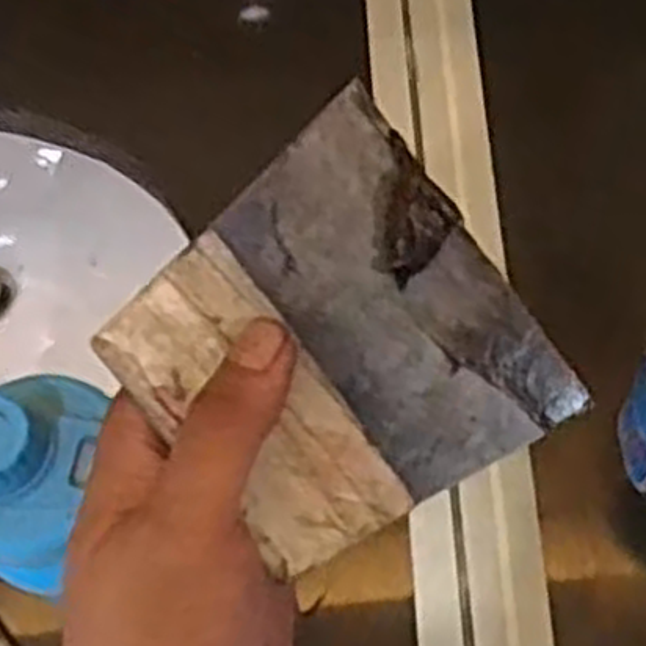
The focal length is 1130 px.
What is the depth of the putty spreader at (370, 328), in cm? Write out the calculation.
Opposite edges: (299, 133), (536, 441)
Real size ~ 10.5 cm
Size in the image = sqrt((536 - 299)**2 + (441 - 133)**2) = 389 px
Depth = focal length * real size / size in the image = 1130 * 10.5 / 389 = 30.5 cm
